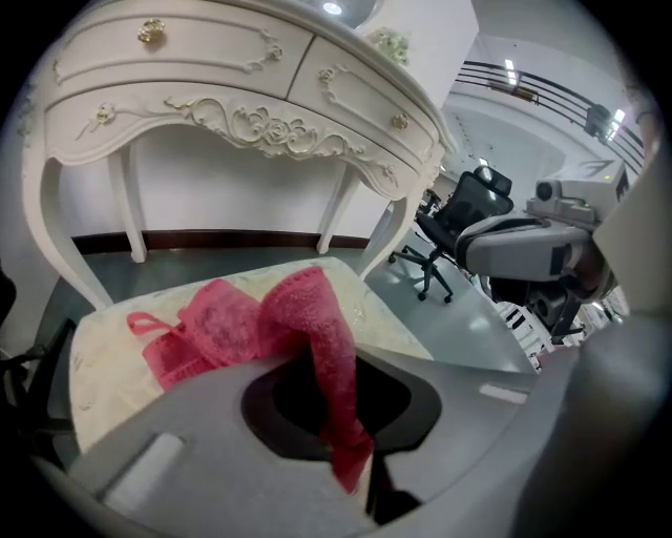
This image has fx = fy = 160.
* **depth to the cloth at pixel <305, 326> (inches):** 2.9
* **depth offset point <404, 245> relative to point <222, 204> (inches):** 41.0
* **range point <411, 255> to the cloth at pixel <305, 326> (inches):** 53.4
* **depth at point <253, 261> (inches):** 28.6
* **point <331, 207> distance from lens (inches):** 32.8
* **dist point <404, 245> to point <222, 204> (inches):** 63.4
* **point <411, 255> vs point <238, 186> closest:** point <238, 186>
